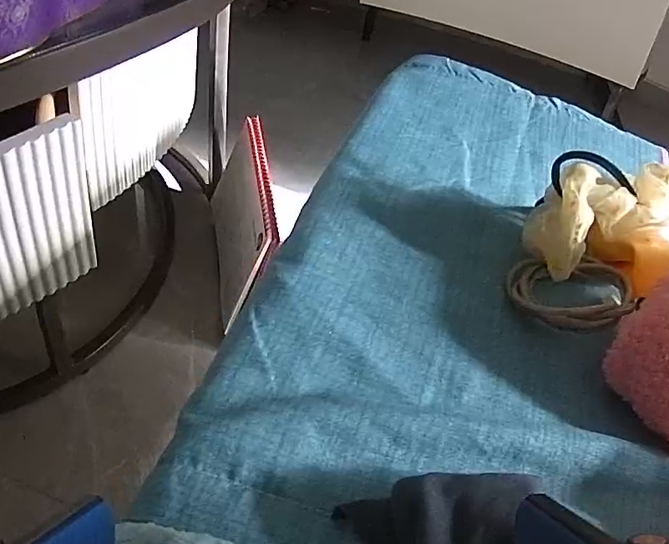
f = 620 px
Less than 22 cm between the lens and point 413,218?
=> no
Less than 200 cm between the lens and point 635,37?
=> yes
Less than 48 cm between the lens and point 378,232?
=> yes
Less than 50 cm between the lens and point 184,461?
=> yes
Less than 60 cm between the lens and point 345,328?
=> yes
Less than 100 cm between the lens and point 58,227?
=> yes
